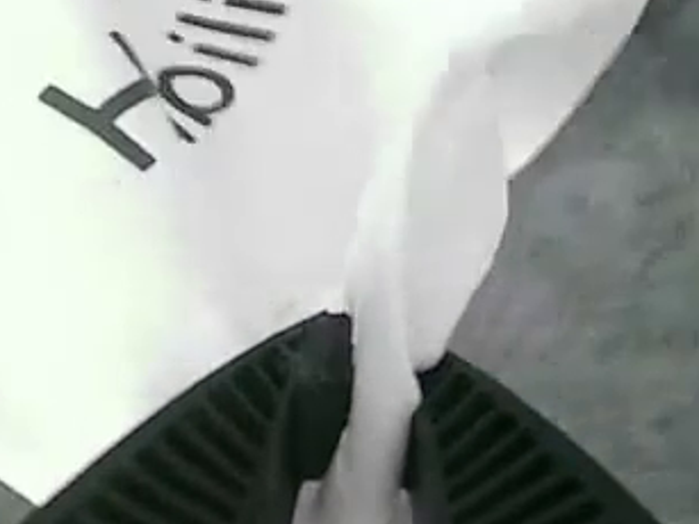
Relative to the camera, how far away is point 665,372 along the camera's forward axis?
0.240 m

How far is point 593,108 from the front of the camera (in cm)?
21.6

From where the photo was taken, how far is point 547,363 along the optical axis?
0.240 m

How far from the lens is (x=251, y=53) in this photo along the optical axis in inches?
7.81

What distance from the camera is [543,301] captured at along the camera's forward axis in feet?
0.768

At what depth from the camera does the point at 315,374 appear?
0.122 metres

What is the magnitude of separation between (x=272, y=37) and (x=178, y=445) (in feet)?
0.355

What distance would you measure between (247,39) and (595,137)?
78 millimetres

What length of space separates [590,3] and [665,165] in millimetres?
52

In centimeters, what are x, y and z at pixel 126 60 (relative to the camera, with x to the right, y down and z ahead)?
(-4.3, -3.9, 19.9)

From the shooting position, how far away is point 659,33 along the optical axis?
209 millimetres

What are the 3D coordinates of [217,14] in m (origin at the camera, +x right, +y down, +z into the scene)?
(-0.025, -0.047, 0.197)

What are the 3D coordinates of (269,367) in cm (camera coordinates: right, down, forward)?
(-0.9, 1.2, 12.4)

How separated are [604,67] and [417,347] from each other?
10.7cm

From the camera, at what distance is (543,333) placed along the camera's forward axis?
237mm

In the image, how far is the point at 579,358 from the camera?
240mm

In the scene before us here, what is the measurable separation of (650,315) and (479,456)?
0.451ft
